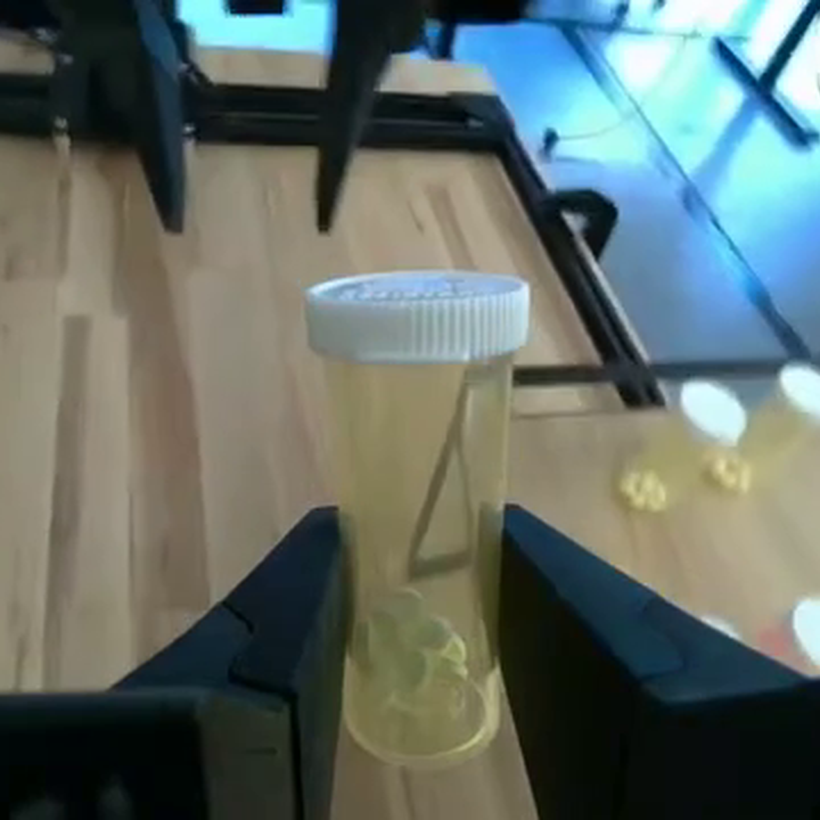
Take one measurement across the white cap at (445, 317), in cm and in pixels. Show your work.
Real span ≈ 2.6 cm
Endpoints: (308, 317), (527, 317)
Span in pixels = 527 − 308 = 219 px
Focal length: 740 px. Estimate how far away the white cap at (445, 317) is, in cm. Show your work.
Depth = focal length × real span ÷ span in pixels = 740 × 2.6 ÷ 219 = 8.8 cm
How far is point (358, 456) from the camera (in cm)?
9.1
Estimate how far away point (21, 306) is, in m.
0.522
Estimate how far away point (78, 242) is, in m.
0.570
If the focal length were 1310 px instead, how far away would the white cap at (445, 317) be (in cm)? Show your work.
Depth = focal length × real span ÷ span in pixels = 1310 × 2.6 ÷ 219 = 15.6 cm
